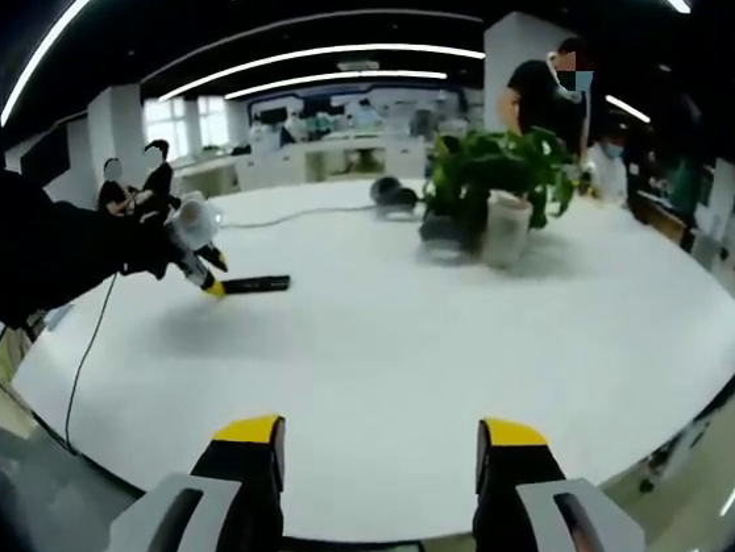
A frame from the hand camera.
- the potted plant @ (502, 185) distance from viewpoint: 0.5 m
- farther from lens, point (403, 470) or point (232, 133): point (232, 133)
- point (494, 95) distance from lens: 2.4 m
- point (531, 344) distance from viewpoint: 0.3 m
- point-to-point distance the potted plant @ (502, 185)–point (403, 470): 0.5 m
